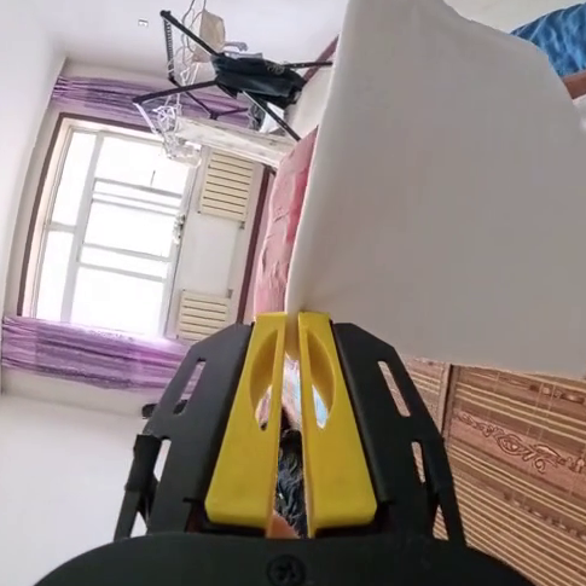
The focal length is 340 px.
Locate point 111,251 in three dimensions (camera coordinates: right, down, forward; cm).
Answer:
(-252.7, -59.8, 434.7)

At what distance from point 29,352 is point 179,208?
289.3cm

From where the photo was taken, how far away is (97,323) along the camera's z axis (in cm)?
434.4

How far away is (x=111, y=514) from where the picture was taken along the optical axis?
2.429 m

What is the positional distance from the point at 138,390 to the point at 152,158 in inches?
127.03

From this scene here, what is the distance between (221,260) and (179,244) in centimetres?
63.0

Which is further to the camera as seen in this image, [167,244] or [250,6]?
[167,244]

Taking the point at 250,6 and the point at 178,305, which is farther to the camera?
the point at 178,305

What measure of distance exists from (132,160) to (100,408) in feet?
11.563

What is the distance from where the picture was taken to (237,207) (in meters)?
4.669

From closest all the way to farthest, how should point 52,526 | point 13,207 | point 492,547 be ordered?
point 492,547 → point 52,526 → point 13,207

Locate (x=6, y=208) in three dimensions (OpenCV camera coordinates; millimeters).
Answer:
(-3481, -1087, 3211)

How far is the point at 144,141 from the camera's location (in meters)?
4.263

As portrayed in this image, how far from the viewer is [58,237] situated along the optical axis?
4.033m

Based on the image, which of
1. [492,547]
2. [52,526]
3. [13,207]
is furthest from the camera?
[13,207]

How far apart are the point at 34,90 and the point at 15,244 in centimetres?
199.7

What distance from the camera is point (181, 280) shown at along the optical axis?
458.0cm

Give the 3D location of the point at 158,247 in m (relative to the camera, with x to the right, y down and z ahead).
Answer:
(-1.898, -0.666, 4.587)

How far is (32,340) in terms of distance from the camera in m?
3.717

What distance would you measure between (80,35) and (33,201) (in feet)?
7.202

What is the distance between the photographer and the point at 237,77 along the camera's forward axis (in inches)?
95.75

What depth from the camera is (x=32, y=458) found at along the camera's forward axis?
2.739 metres
